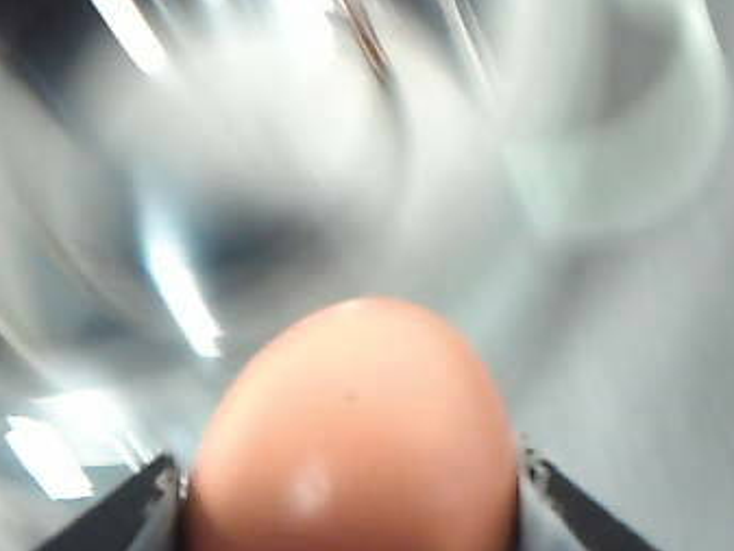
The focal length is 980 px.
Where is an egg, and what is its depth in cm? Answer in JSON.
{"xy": [349, 519], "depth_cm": 10.5}
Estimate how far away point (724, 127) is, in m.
0.352
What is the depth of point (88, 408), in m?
0.219
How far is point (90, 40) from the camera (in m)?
0.351
